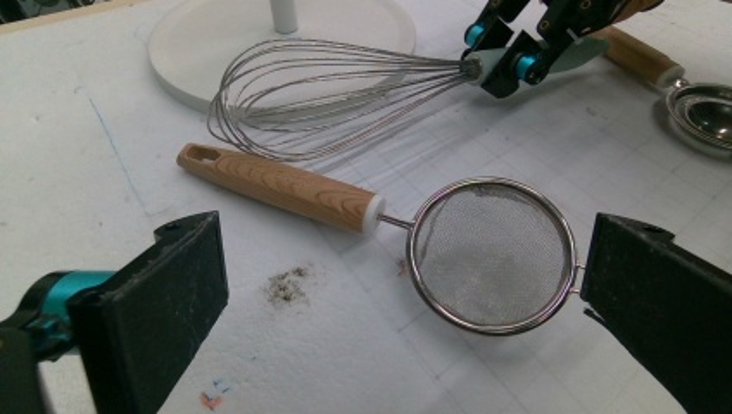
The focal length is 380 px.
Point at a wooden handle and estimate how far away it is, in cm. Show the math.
Pixel: (639, 56)
Edge pixels: (630, 71), (646, 43)
Size in pixels = sqrt((646 - 630)^2 + (71 - 43)^2) = 32 px
Actual size: about 2.3 cm
Distance from the camera = focal length * actual size / size in pixels = 380 * 2.3 / 32 = 27.3 cm
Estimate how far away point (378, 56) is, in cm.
28.0
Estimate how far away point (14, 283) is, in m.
0.17
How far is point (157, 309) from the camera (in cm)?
6.5
